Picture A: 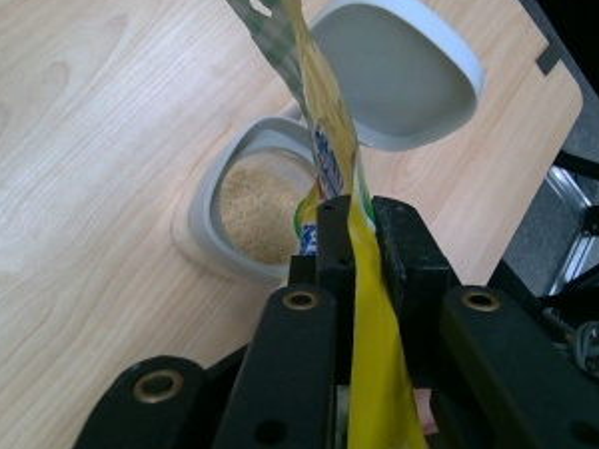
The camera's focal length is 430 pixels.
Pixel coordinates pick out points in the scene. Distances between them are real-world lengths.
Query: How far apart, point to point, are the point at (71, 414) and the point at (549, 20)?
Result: 56 inches
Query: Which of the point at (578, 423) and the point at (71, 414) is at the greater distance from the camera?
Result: the point at (71, 414)
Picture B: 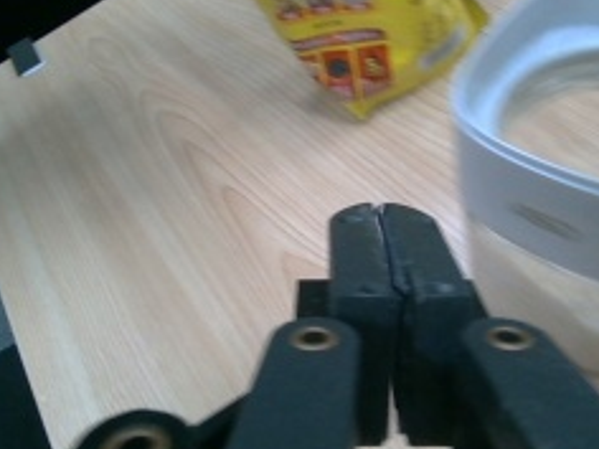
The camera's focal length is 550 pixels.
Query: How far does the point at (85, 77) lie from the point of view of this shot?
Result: 16 inches
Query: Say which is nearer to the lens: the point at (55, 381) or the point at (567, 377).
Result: the point at (567, 377)
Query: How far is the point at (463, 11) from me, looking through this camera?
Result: 11 inches
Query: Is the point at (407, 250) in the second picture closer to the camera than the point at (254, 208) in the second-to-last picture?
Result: yes
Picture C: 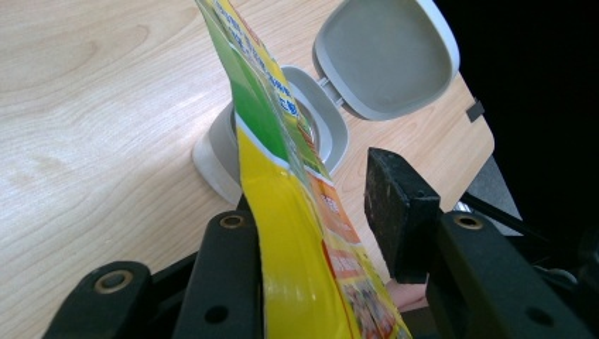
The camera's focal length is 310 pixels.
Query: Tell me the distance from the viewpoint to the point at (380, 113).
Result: 8 inches
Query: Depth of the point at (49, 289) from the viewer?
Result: 8 inches
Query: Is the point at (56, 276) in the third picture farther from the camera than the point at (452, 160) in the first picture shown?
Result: no
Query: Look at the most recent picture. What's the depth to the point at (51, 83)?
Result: 9 inches
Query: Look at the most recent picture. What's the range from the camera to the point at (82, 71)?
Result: 9 inches
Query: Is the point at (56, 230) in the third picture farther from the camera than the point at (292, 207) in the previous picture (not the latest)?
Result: no
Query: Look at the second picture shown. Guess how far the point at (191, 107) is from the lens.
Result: 14 inches
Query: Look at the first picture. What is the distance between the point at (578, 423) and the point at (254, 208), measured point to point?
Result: 11 inches
